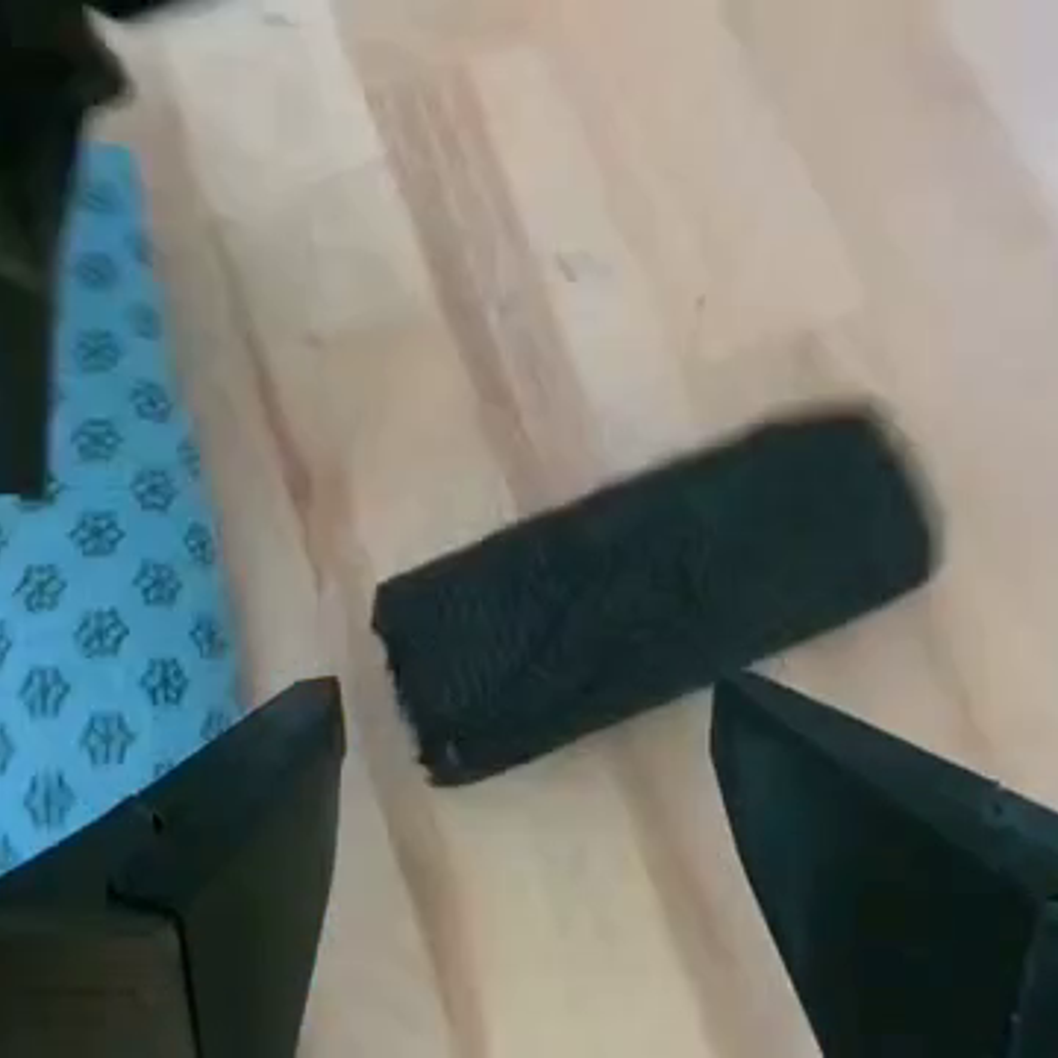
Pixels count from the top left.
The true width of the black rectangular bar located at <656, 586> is 5cm.
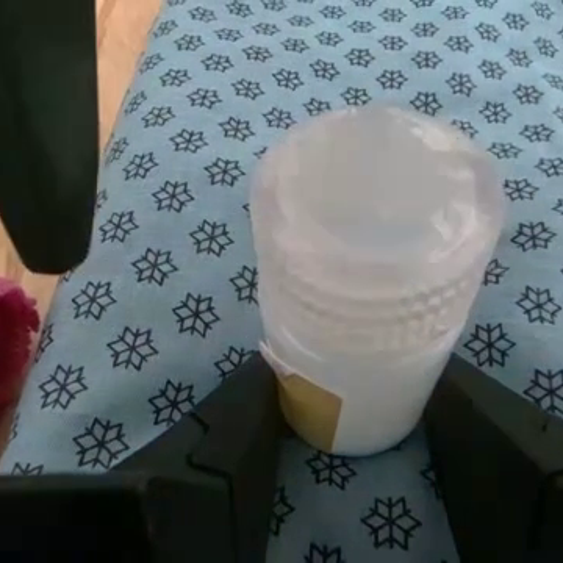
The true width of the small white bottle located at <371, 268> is 3cm.
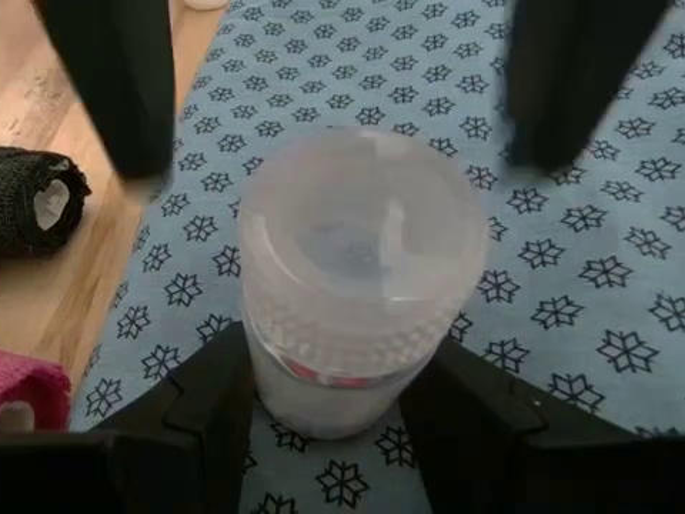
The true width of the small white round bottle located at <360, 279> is 3cm.
